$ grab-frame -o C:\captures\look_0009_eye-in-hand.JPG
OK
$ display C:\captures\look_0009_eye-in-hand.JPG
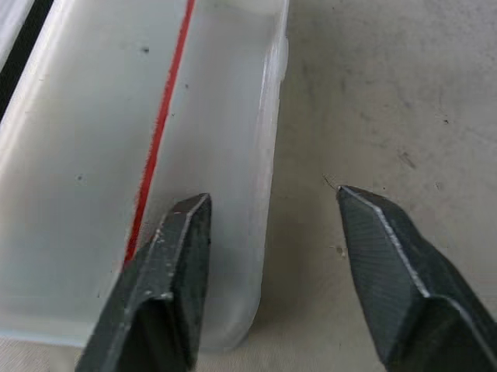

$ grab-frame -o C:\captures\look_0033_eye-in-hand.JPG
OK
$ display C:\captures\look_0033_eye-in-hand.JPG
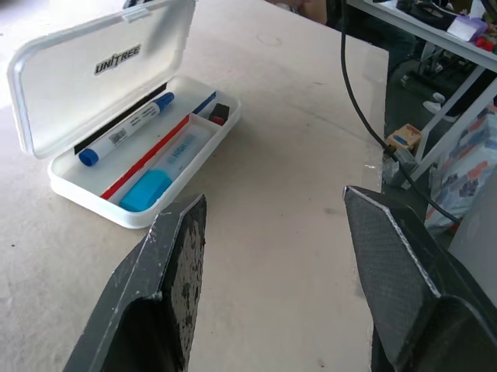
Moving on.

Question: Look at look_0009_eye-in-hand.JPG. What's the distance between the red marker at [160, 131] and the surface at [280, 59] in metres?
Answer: 0.063 m.

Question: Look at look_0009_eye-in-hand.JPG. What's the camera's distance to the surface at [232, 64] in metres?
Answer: 0.126 m.

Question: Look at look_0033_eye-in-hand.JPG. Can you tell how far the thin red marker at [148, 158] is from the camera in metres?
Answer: 0.257 m.

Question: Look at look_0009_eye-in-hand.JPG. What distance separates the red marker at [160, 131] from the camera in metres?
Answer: 0.113 m.

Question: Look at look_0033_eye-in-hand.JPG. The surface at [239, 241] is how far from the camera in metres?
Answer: 0.226 m.

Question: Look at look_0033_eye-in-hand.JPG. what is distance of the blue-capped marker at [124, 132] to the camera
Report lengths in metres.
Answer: 0.261 m.

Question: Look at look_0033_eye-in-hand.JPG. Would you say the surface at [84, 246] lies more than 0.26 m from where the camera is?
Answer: No.

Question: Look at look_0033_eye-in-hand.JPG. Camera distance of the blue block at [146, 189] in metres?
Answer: 0.233 m.

